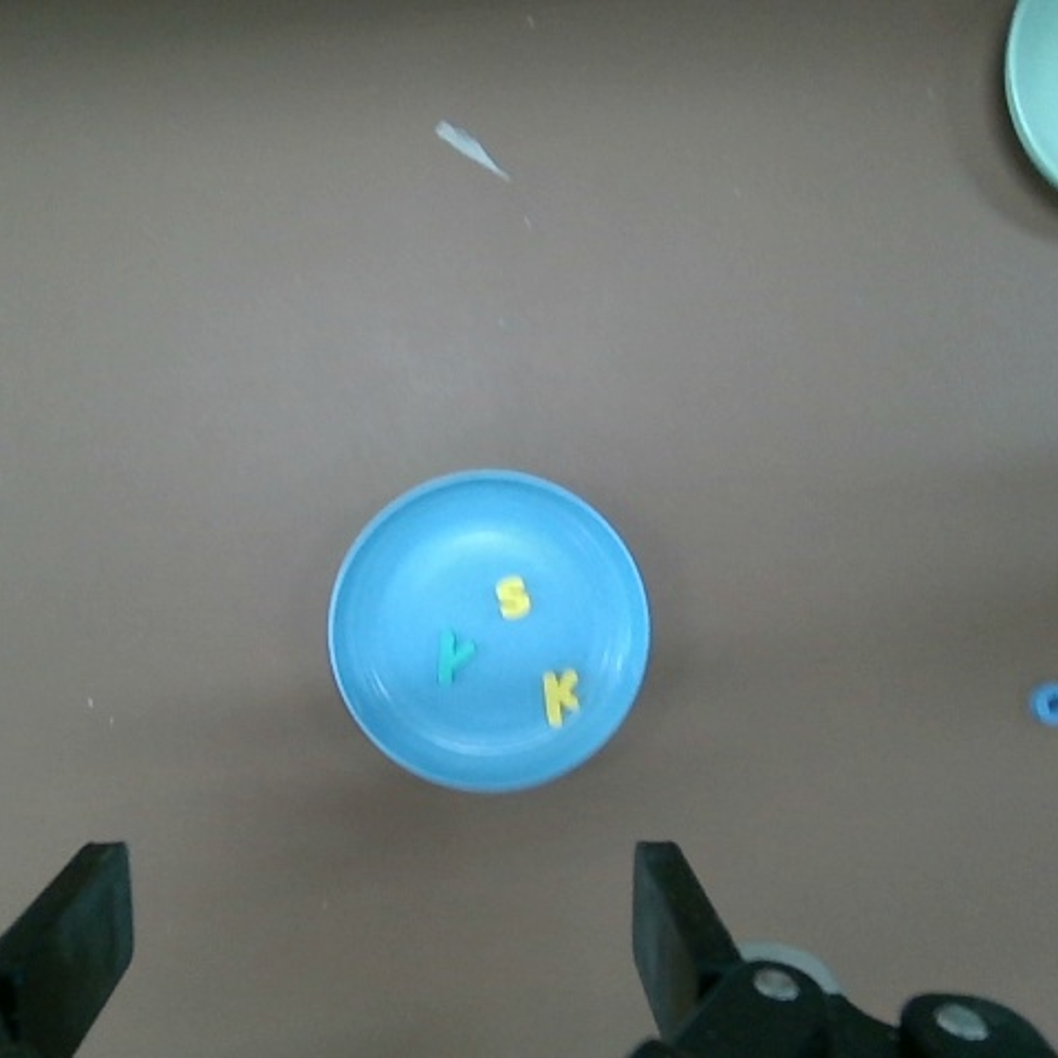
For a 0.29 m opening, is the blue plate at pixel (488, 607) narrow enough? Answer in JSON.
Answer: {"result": true}
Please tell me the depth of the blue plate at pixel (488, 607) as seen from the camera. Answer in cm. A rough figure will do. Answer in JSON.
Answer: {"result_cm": 55}
